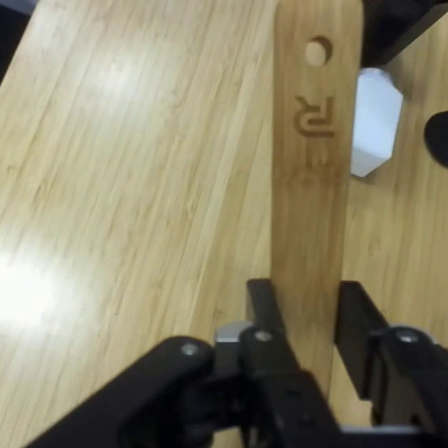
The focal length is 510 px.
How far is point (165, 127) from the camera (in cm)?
33.7
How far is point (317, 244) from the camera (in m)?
0.16
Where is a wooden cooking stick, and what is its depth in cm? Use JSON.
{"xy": [317, 23], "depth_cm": 13.8}
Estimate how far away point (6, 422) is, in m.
0.27
